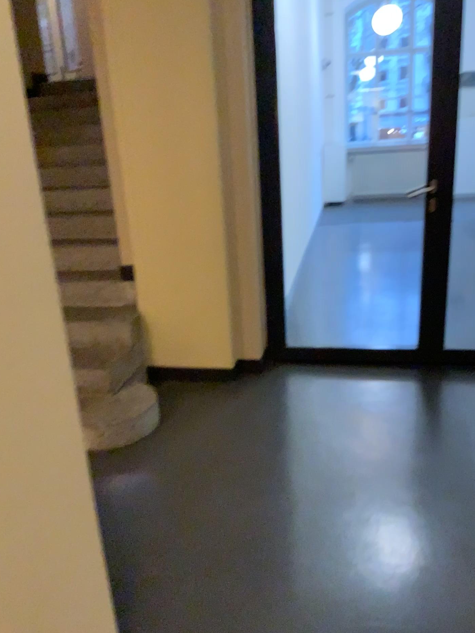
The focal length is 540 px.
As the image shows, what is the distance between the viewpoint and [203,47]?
2.69 meters

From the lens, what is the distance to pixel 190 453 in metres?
2.59

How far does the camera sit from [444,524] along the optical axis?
203cm

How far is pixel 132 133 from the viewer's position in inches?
115

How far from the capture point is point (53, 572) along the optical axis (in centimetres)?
108

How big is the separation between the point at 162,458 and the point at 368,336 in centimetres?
168

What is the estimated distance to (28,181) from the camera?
0.95 m

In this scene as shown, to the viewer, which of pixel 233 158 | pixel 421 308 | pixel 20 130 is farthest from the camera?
pixel 421 308

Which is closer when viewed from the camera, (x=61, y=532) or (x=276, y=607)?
(x=61, y=532)

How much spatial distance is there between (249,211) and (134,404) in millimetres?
1236

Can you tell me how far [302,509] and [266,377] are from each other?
1.24 m

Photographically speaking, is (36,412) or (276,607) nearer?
(36,412)

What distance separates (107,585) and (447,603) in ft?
3.50

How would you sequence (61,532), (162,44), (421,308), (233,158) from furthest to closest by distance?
(421,308) > (233,158) > (162,44) > (61,532)

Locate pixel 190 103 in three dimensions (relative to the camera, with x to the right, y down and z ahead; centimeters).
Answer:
(-24, -109, 277)

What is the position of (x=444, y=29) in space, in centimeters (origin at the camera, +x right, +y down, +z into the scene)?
(105, -145, 274)

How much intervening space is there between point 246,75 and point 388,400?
1881 millimetres

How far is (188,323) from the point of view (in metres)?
3.20

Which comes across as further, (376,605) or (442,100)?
(442,100)

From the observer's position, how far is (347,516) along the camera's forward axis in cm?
211

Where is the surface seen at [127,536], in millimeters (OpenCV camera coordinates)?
(-412, 824, 2047)

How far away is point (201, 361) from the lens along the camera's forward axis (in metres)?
3.29

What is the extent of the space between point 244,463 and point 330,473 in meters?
0.39
